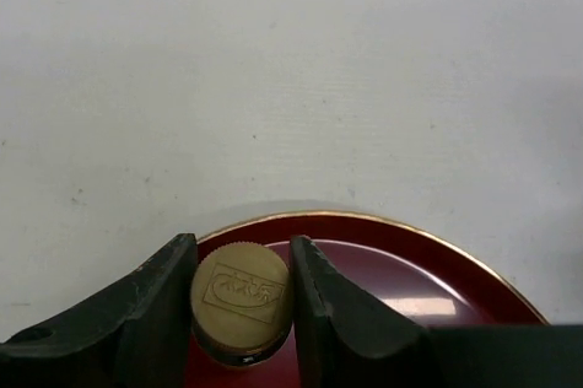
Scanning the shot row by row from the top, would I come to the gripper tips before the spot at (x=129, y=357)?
yes
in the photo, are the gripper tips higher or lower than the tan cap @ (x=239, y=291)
higher
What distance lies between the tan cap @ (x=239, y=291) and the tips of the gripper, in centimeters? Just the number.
2.5
